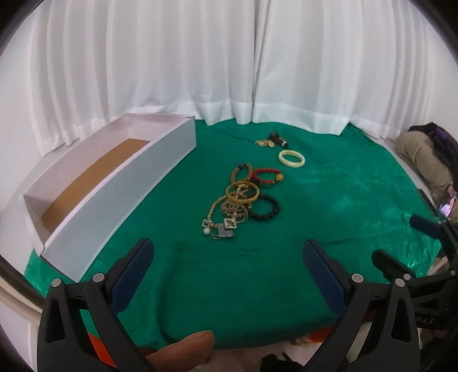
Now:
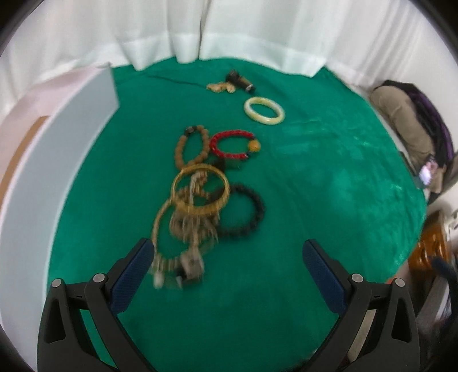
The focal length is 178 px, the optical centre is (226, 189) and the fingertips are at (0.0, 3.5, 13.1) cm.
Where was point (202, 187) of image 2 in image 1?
[244, 193]
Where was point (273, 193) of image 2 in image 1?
[287, 202]
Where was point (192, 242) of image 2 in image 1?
[232, 215]
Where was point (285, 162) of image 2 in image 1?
[299, 188]
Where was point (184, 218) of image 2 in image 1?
[230, 203]
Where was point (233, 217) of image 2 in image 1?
[259, 209]
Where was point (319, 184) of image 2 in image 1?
[322, 203]
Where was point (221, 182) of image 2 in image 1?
[255, 190]
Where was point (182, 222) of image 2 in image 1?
[229, 205]
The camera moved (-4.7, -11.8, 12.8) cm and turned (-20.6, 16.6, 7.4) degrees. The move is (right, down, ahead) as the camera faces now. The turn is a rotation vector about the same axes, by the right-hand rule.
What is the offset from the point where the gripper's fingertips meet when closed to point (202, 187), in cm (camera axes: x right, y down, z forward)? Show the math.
Match in image 1: (244, 193)
Lens distortion: small
With the camera's turn undone = (244, 193) rotated by (20.6, -16.6, -7.4) degrees = (187, 127)
Parallax in y = 127 - 187 = -60 px
Pixels from centre = 127 - 189 = -62 px
Depth = (focal length * move down - pixels from centre * move ahead) / parallax = (178 * (-11.8) - (-62) * 12.8) / (-60) = (-2100.4 - (-793.6)) / (-60) = -1306.8 / (-60) = 21.8 cm
Right of the camera = (x - centre x) * depth / focal length = (202 - 226) * 21.8 / 178 = -2.9 cm
Down from the camera = (y - centre y) * depth / focal length = (187 - 189) * 21.8 / 178 = -0.2 cm
Offset = (right, down, depth) - fingertips = (-2.9, -0.2, 21.8) - (0.0, 3.5, 13.1) = (-2.9, -3.7, 8.7) cm
If I closed now, would that point be between the fingertips? no
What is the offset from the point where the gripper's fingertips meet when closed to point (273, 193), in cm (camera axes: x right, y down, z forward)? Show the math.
Match in image 1: (287, 202)
Lens distortion: small
With the camera's turn undone = (287, 202) rotated by (20.6, -16.6, -7.4) degrees = (231, 133)
Parallax in y = 133 - 193 = -60 px
Pixels from centre = 133 - 189 = -56 px
Depth = (focal length * move down - pixels from centre * move ahead) / parallax = (178 * (-11.8) - (-56) * 12.8) / (-60) = (-2100.4 - (-716.8)) / (-60) = -1383.6 / (-60) = 23.1 cm
Right of the camera = (x - centre x) * depth / focal length = (273 - 226) * 23.1 / 178 = 6.1 cm
Down from the camera = (y - centre y) * depth / focal length = (193 - 189) * 23.1 / 178 = 0.5 cm
Offset = (right, down, depth) - fingertips = (6.1, 0.5, 23.1) - (0.0, 3.5, 13.1) = (6.1, -3.0, 10.0) cm
If I closed now, would that point be between the fingertips? no
